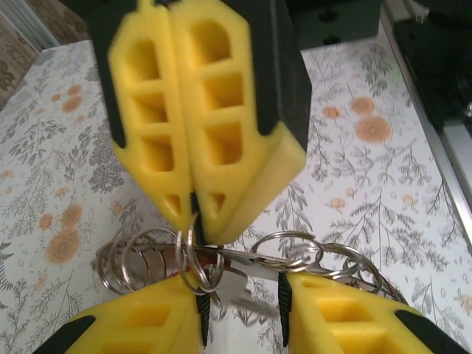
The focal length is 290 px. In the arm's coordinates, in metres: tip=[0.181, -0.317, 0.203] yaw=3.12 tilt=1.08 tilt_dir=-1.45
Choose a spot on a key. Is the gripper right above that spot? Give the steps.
Key: at (194, 259)
Going straight down, the gripper lands at: (244, 282)
Gap right in the picture ≈ -0.008 m
Gap up in the picture ≈ 0.001 m
Picture right, in the arm's axes = (cos(yaw), sin(yaw)) = (cos(3.12), sin(3.12)) = (-1.000, 0.022)
Picture up, in the arm's axes = (-sin(yaw), cos(yaw)) = (-0.022, -1.000)
Move = gap right * picture right + gap up * picture up = -0.008 * (-1.000, 0.022) + 0.001 * (-0.022, -1.000) = (0.008, -0.001) m
Target = tip + move = (0.181, -0.317) + (0.008, -0.001) = (0.189, -0.318) m
Distance to move = sqrt(0.008^2 + (-0.001)^2) = 0.008 m
Lined up (within 0.02 m)? 0.008 < 0.02, so yes
